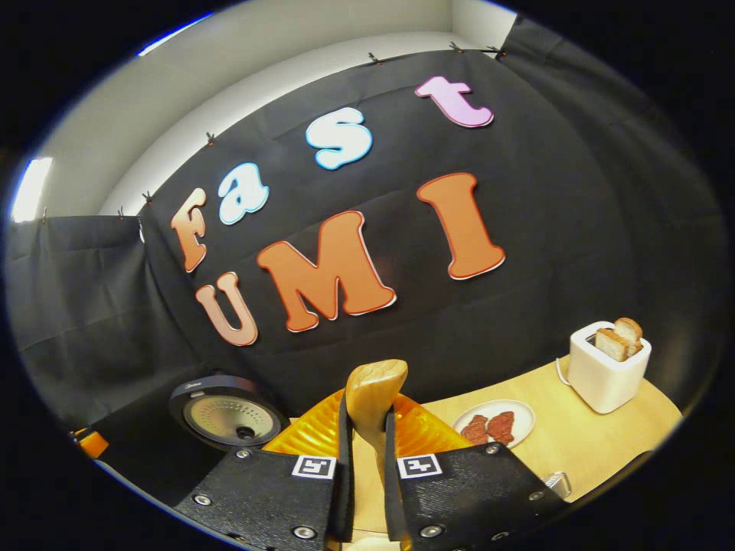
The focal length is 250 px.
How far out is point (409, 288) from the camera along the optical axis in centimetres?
65.3

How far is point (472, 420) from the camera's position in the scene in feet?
1.535

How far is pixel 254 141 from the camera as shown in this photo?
68.8cm

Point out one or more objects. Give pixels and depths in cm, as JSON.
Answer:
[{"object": "spoon handle", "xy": [373, 393], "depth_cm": 10.8}, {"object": "cooker lid", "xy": [225, 417], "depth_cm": 33.4}]

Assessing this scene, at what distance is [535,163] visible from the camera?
0.516 metres

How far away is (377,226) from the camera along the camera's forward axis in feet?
2.113

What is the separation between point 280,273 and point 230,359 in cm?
58.0

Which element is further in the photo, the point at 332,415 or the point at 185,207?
the point at 185,207

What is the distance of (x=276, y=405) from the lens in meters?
0.367

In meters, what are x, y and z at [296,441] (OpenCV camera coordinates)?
(-0.030, 0.079, 0.077)

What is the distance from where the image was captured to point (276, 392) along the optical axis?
84.0 centimetres

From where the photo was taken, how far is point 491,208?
1.894 ft

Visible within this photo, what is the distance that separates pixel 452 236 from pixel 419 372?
45.9cm

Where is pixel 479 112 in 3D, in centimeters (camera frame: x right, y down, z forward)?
(34.2, -56.7, 52.9)

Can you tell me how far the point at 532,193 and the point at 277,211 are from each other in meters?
0.756

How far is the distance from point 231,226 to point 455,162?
744mm

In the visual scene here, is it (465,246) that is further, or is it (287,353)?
(287,353)

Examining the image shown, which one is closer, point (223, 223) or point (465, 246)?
point (465, 246)
